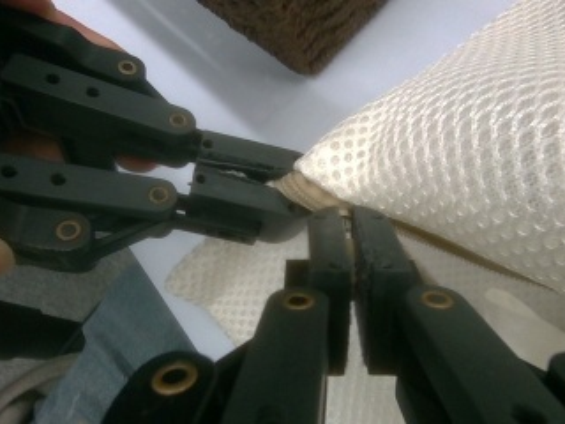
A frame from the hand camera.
From this vantage point, how far off is the surface at <82, 377> (mm)?
Answer:
Maybe 275 mm.
What is the distance between the surface at <346, 387> and the surface at <507, 302>, measured point to point (mm)?
Answer:
roughly 76 mm
Farther one, the surface at <256, 78> or the surface at <336, 352>?
Answer:
The more distant is the surface at <256, 78>.
If you stretched a string from the surface at <361, 163> straight to the surface at <256, 78>, how long would it be (mm)?
Answer:
My estimate is 150 mm.
Estimate the real-world distance between the surface at <25, 350> and the surface at <336, 352>. In mm, please.
Answer:
Estimated: 413 mm.
Need the farther of the surface at <361, 163> and the surface at <346, 387> from the camera.
Answer:
the surface at <346, 387>
From where this photo was taken, how far away is the surface at <507, 302> (mm)?
Answer:
It's about 151 mm away.
In this picture, how far from the camera is the surface at <25, 350> (mm)?
Answer:
About 383 mm.
